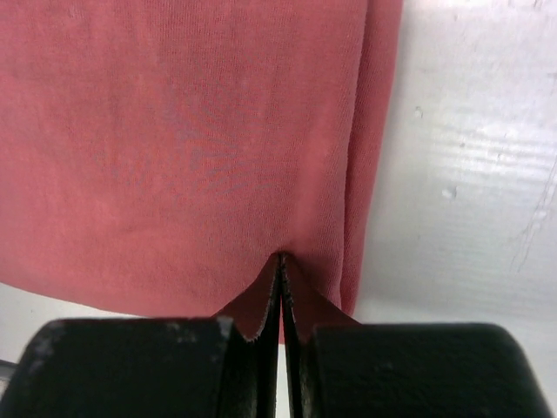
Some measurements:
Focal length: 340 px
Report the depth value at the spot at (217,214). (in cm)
14.1 cm

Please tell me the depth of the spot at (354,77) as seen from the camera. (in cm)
10.8 cm

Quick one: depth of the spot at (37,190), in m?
0.159 m

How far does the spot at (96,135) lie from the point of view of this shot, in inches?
5.5 in

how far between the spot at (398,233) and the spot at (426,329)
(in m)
0.104 m

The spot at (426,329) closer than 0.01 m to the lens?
Nope

